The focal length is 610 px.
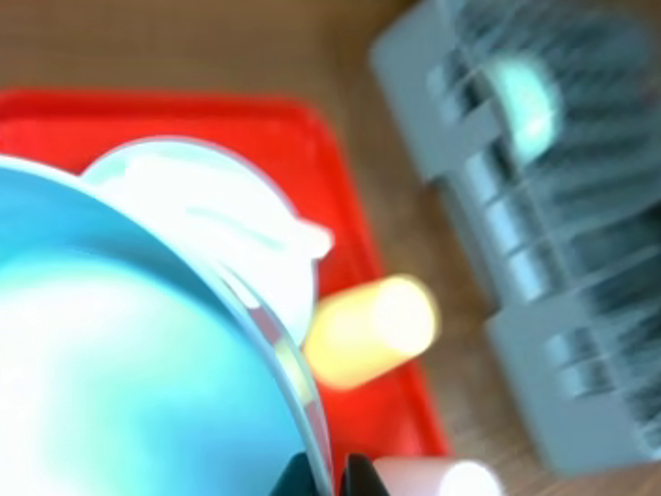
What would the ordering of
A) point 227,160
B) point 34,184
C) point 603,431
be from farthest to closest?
point 603,431, point 227,160, point 34,184

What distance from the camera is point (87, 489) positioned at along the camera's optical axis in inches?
4.75

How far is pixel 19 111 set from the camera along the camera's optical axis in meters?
0.397

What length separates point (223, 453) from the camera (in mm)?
121

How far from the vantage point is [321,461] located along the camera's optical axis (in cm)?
8.5

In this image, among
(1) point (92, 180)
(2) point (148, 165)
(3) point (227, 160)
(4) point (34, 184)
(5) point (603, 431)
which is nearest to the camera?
(4) point (34, 184)

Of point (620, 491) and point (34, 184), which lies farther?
point (620, 491)

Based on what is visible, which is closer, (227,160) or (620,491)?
(227,160)

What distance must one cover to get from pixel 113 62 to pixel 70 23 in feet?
0.130

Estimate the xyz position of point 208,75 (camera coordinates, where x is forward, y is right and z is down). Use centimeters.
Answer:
(51.2, -10.1, -14.3)

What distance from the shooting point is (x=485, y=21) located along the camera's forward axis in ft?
2.156

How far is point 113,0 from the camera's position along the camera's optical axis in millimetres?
482

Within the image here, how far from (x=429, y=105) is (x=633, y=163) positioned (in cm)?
35.0

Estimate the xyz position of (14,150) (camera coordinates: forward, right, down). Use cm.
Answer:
(39.0, -20.2, -6.2)

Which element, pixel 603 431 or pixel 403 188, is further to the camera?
pixel 403 188

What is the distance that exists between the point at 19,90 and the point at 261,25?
0.246 meters

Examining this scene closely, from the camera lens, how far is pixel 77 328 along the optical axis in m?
0.122

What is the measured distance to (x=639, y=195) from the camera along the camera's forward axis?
768 millimetres

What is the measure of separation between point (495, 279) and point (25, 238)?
52.5 centimetres

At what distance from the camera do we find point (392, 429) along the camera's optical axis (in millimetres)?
486

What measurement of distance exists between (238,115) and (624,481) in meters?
0.556

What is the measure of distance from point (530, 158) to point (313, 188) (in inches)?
8.30

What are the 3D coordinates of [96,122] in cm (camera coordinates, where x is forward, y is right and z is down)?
(43.2, -16.5, -8.8)
